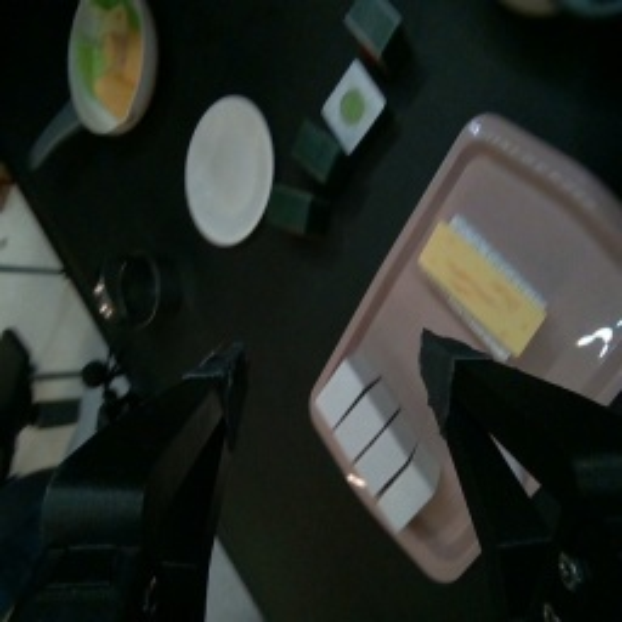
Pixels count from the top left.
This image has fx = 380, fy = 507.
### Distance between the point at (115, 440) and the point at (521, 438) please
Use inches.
3.6

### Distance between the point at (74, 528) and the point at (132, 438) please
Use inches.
0.7

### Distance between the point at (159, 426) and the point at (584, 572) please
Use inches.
3.5

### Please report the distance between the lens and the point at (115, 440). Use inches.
3.3

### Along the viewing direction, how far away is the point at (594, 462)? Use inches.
2.8

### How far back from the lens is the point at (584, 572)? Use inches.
2.7

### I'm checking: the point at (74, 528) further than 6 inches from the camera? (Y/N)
N

